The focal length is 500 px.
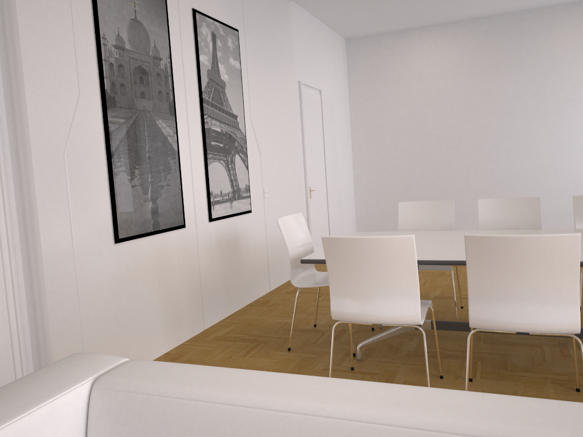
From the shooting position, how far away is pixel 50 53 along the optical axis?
9.31 feet

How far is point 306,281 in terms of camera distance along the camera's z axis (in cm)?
364

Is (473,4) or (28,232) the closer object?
(28,232)

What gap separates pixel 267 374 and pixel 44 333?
221 centimetres

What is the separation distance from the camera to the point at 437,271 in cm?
582

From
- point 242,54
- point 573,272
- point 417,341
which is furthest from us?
point 242,54

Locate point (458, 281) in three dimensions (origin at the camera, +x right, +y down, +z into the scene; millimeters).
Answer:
(1407, 619, 4251)

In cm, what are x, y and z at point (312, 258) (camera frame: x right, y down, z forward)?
(13, 31, 311)

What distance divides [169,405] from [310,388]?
29 cm

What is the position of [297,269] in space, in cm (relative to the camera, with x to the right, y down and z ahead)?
(4, 46, 372)

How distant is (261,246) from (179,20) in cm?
230

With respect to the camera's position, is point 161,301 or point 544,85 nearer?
point 161,301

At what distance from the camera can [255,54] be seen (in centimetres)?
523

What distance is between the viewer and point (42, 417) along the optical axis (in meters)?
0.99

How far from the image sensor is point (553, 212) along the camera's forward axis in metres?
7.94

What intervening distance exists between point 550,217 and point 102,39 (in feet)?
23.7

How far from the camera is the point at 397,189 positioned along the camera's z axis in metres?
8.84

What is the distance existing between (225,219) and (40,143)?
2.02m

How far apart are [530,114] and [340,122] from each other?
9.82 feet

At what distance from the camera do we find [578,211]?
12.8 feet

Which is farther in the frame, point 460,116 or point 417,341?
point 460,116

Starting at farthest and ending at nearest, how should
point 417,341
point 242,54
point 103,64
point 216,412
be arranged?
point 242,54 → point 417,341 → point 103,64 → point 216,412

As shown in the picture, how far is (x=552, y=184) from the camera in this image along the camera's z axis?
25.9ft
